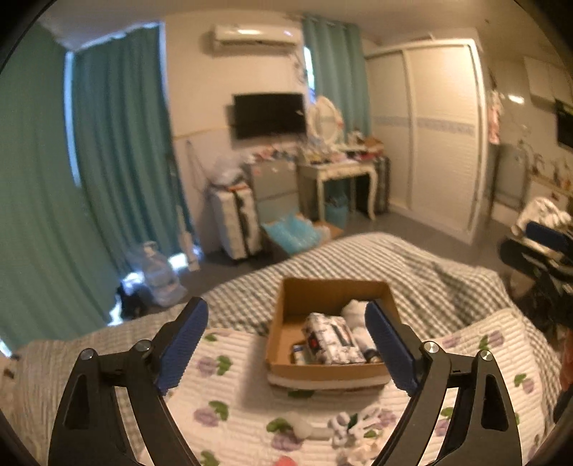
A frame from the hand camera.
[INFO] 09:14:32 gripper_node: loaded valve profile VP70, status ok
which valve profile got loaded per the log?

VP70

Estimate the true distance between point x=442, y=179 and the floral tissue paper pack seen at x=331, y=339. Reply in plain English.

They're about 2.251 m apart.

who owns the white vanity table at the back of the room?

I can't tell who owns it from a photo.

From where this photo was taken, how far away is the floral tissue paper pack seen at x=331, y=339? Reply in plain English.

That's 0.338 m.

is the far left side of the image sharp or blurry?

The far left side is blurry.

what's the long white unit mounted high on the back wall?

It's a wall-mounted air conditioner.

